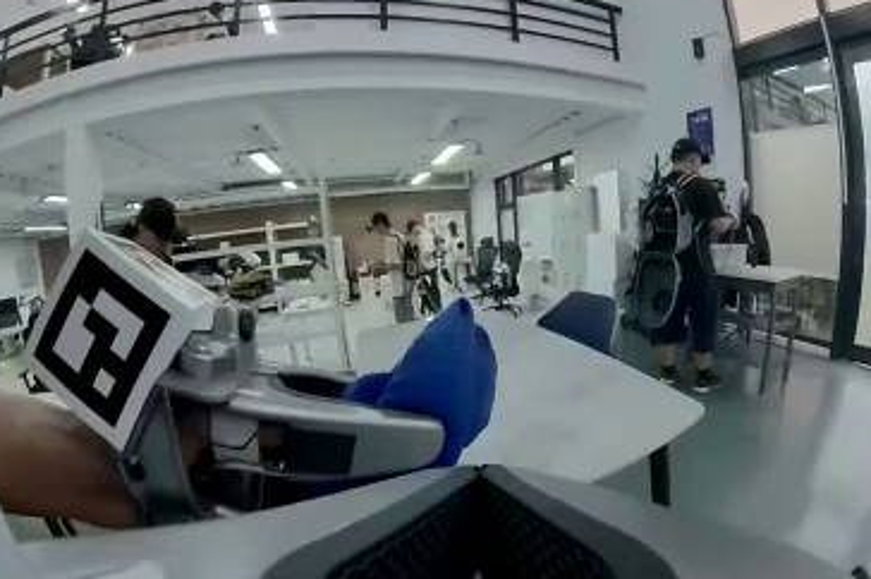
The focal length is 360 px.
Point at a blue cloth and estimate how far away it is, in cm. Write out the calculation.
Pixel: (431, 374)
Endpoints: (406, 350), (475, 436)
Apparent size = √((475 − 406)² + (436 − 350)²) = 110 px
Real size ≈ 5.6 cm
Depth = focal length × real size / apparent size = 360 × 5.6 / 110 = 18.3 cm
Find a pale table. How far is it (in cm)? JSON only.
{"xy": [573, 388], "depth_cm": 82.4}
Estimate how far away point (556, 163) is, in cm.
529.7
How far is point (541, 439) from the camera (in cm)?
63.1
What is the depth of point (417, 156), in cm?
503.1
